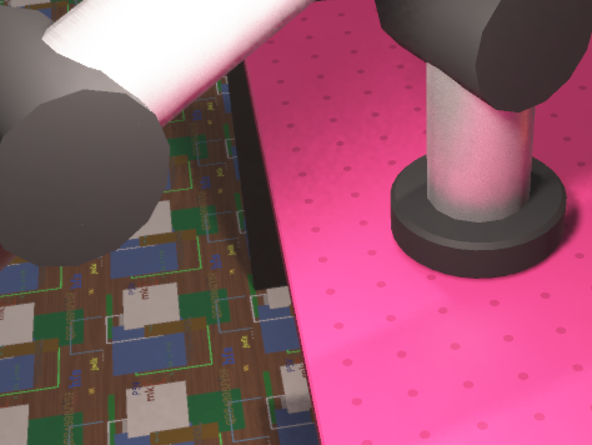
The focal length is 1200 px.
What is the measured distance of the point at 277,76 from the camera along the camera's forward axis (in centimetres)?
116.7

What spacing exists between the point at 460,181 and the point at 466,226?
3.7 cm

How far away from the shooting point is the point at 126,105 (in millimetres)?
630

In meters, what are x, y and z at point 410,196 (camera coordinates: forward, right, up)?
(0.940, 0.090, 0.020)

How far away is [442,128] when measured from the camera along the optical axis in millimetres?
874

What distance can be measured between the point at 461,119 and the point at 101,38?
30.5 centimetres

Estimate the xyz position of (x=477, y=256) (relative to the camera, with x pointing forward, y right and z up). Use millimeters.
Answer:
(892, 136, -26)

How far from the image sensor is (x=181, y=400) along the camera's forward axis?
5.589 feet

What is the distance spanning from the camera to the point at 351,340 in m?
0.866

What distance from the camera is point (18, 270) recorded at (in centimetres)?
196.5

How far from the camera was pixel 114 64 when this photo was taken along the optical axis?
64.8 centimetres

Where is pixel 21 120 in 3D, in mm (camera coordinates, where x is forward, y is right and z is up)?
(601, -135, 50)

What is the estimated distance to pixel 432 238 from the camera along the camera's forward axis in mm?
901

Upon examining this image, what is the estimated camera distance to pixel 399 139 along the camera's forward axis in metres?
1.067
